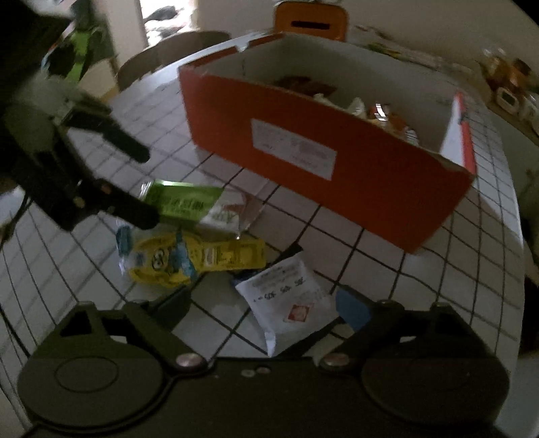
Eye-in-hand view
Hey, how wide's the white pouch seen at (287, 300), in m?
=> 0.053 m.
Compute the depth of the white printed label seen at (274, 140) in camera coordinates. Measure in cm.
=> 20.8 cm.
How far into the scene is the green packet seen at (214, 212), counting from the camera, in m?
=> 0.213 m.
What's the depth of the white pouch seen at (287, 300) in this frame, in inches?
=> 6.8 in.
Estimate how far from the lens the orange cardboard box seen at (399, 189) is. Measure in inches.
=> 6.5 in.
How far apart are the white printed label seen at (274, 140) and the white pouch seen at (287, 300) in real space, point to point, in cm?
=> 13.2 cm.
